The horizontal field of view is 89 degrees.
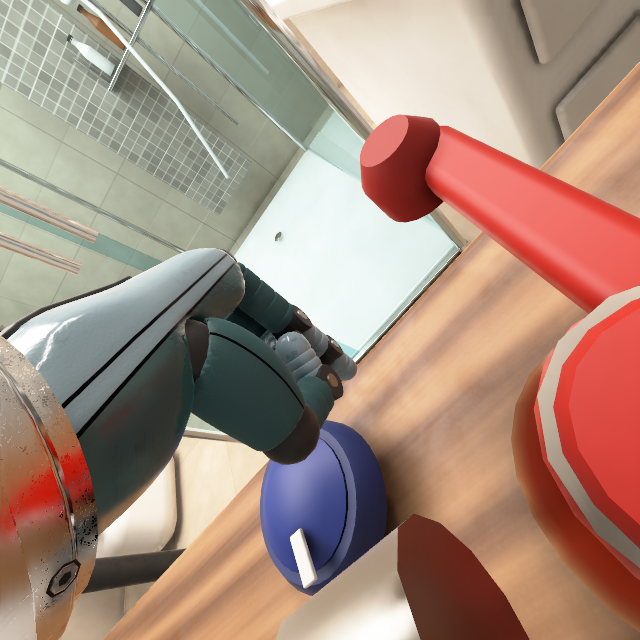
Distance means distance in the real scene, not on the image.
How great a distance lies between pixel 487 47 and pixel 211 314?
28.52 inches

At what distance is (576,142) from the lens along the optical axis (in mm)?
211

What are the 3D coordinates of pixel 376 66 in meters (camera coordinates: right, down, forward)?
(0.154, -0.692, 0.886)

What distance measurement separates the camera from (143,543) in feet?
5.35

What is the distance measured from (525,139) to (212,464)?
1918mm

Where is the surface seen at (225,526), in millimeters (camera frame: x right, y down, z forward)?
(-95, 207, 326)

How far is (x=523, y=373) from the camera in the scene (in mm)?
187

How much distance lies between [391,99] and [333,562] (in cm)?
117.7

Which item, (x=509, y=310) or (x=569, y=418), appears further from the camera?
(x=509, y=310)

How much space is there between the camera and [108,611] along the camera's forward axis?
1.88 meters

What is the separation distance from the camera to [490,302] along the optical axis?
21.5cm

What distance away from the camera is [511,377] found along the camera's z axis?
19.1cm

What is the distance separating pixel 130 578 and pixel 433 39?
79.18 inches

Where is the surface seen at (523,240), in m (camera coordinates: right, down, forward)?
(0.053, -0.021, 0.084)

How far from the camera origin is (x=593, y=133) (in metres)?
0.21

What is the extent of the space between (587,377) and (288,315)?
0.10 m

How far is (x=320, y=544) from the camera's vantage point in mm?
187

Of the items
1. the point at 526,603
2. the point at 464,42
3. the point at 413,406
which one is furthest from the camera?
the point at 464,42

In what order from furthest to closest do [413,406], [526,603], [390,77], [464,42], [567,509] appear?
[390,77]
[464,42]
[413,406]
[526,603]
[567,509]

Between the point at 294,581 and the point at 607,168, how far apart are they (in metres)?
0.31

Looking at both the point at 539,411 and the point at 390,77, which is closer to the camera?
the point at 539,411

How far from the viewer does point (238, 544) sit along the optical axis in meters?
0.30

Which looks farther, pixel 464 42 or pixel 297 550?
pixel 464 42
